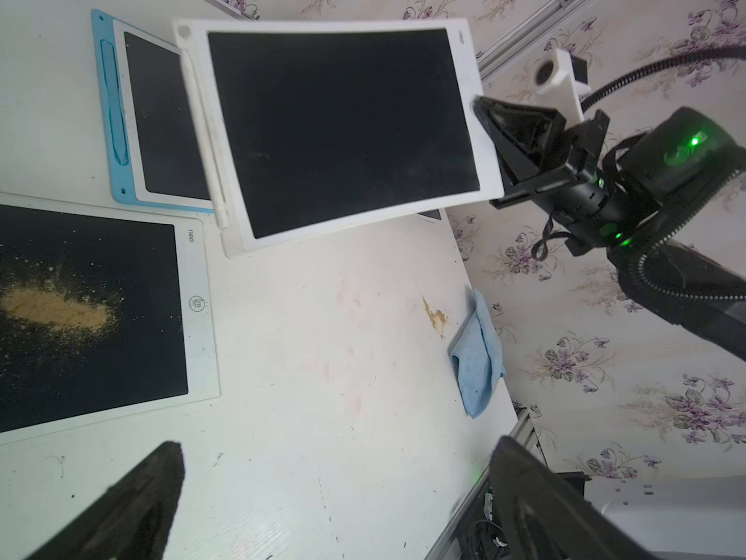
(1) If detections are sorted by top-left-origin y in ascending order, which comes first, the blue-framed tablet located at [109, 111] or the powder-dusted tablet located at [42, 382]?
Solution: The blue-framed tablet.
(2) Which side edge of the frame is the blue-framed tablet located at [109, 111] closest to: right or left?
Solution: Left.
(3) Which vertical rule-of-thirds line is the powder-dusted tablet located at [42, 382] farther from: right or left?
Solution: Right.
